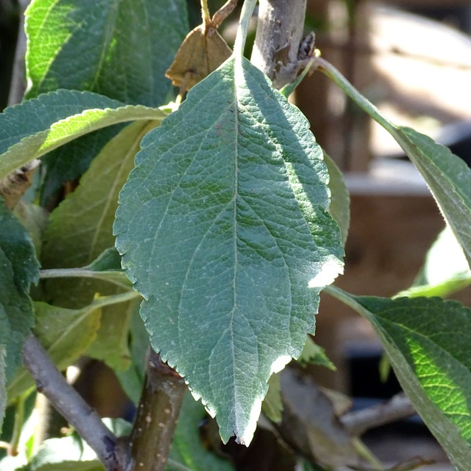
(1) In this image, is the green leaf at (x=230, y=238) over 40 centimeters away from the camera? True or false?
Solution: false
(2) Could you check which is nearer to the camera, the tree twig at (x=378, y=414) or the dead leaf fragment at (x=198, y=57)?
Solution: the dead leaf fragment
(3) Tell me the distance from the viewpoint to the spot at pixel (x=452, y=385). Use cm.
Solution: 24.1 centimeters
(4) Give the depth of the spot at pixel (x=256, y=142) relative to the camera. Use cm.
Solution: 21.1 centimeters
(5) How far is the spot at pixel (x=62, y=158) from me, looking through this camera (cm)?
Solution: 26.1 centimeters
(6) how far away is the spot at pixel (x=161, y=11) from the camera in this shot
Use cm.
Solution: 27.4 centimeters
